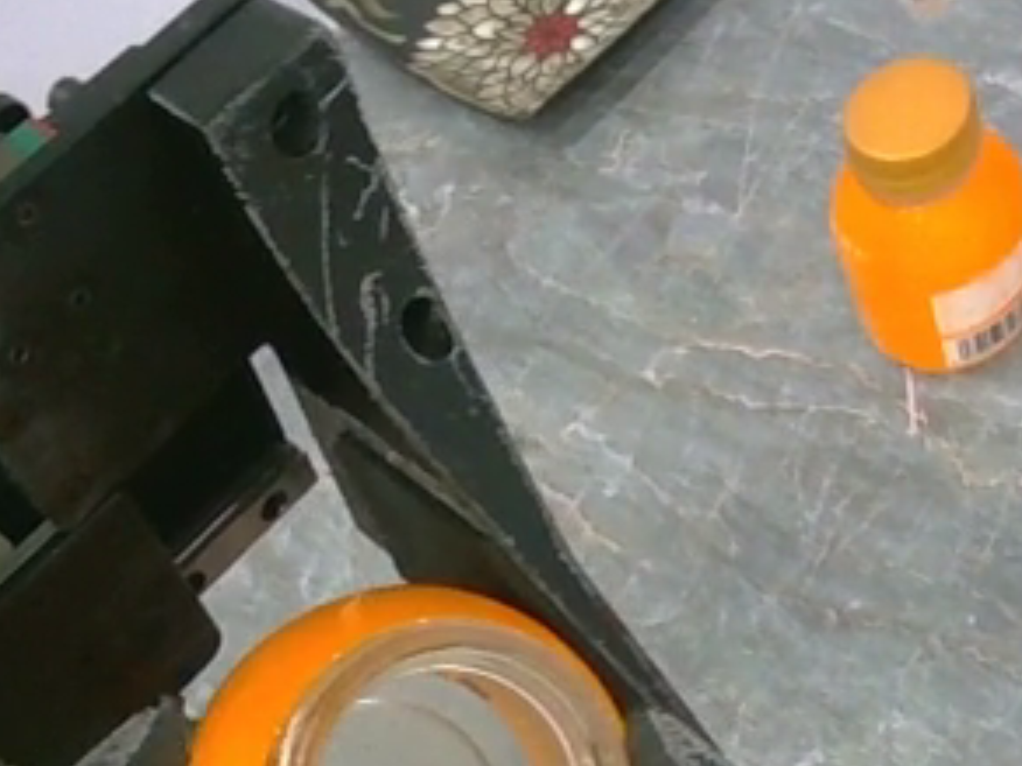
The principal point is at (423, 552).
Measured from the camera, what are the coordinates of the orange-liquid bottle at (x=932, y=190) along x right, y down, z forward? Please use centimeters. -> [15.8, -11.2, 42.3]
